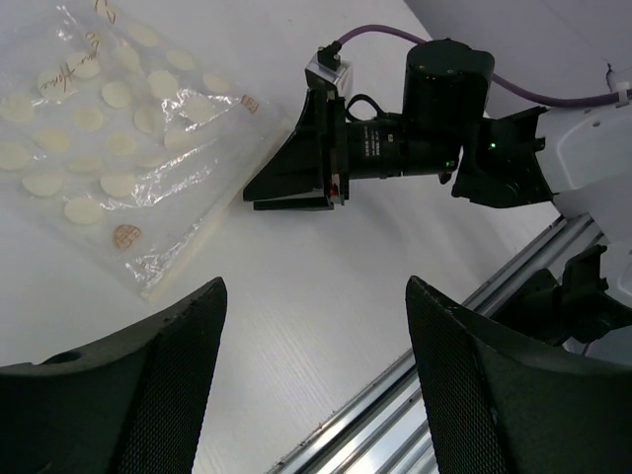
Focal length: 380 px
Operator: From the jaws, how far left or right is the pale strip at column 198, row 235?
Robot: Left by 11.4 centimeters.
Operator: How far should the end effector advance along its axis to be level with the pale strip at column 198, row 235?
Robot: 16.6 centimeters.
